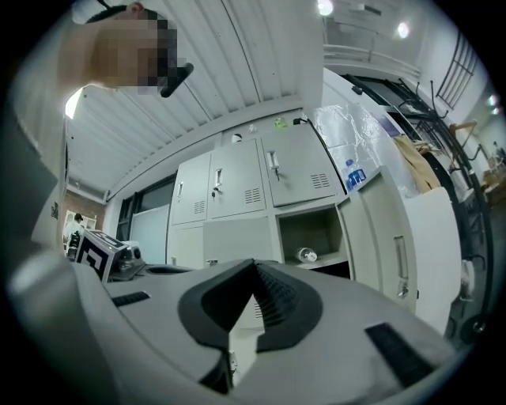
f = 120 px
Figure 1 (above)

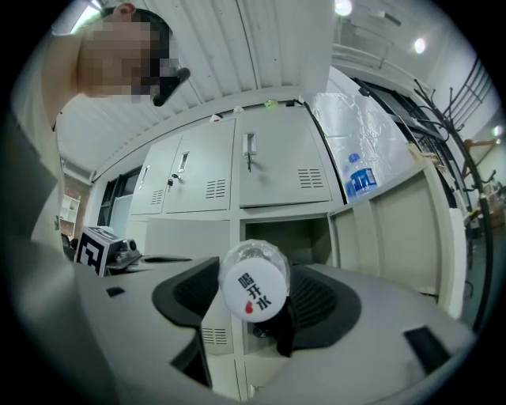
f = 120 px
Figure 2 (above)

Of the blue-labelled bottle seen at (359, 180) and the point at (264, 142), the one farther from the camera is the point at (264, 142).
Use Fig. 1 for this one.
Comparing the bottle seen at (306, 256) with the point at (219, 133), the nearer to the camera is the bottle seen at (306, 256).
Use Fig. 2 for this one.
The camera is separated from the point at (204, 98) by 1.2 m.
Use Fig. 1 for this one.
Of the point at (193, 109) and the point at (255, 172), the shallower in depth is the point at (255, 172).
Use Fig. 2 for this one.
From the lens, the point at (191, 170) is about 0.4 m away.
